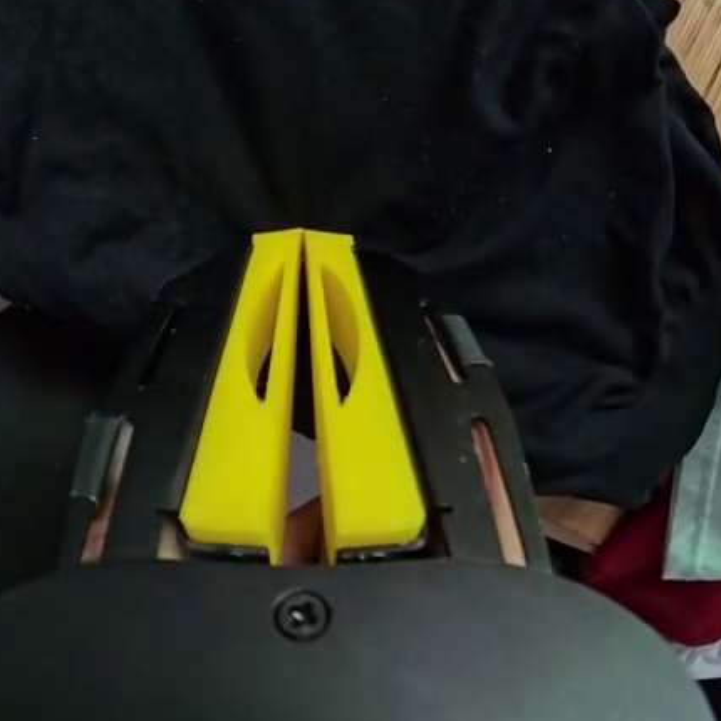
How far back from the lens is the spot at (619, 336) (m)? Format: JSON
Answer:
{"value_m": 0.237}
Give me the depth of the spot at (522, 215). I need it in m. Format: JSON
Answer:
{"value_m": 0.194}
At what distance from the camera does the spot at (408, 121) appear (m)? Format: JSON
Answer:
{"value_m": 0.167}
Which is farther out, the spot at (622, 9) or the spot at (686, 138)? Format: JSON
Answer:
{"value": "spot at (686, 138)"}
From the camera, how far is the spot at (555, 311) (m)? Format: JSON
Answer:
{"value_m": 0.217}
